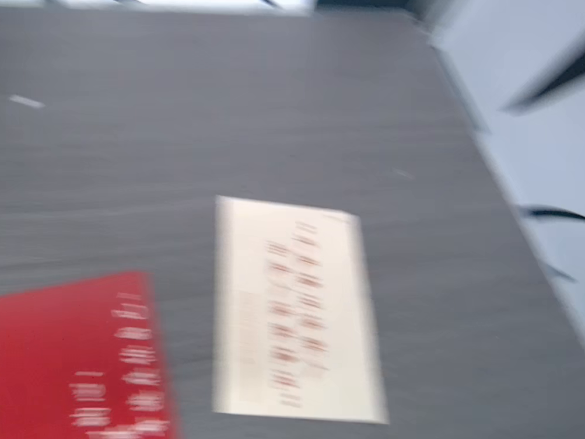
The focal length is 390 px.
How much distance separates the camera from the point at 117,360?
0.206 meters

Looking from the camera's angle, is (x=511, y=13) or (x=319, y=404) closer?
(x=319, y=404)

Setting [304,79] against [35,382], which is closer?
[35,382]

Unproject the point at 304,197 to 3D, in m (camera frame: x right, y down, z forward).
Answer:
(0.006, -0.015, 0.309)

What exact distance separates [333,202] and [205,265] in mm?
114

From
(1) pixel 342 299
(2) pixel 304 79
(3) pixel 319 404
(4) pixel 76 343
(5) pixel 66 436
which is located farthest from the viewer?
(2) pixel 304 79

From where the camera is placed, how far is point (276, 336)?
0.247m

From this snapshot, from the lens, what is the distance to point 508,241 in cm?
35.2

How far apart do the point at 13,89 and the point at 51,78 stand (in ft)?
0.097

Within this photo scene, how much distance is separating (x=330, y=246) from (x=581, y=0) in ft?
1.073

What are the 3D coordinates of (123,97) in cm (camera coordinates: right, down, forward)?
(-13.5, -9.1, 30.0)

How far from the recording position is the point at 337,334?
0.860 ft

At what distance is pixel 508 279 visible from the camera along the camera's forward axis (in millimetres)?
332

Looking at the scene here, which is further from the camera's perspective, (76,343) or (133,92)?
(133,92)

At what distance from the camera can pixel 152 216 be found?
25.8 centimetres

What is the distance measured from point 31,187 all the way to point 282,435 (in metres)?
0.219

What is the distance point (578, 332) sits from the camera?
32.9 centimetres

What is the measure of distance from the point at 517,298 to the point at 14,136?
0.383 metres

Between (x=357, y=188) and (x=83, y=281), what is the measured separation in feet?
0.707

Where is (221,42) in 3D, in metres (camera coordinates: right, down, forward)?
(-0.068, -0.150, 0.367)

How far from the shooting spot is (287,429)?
0.222 m

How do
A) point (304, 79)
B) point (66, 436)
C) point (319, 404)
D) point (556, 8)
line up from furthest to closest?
point (556, 8) → point (304, 79) → point (319, 404) → point (66, 436)

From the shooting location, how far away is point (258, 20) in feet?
1.305
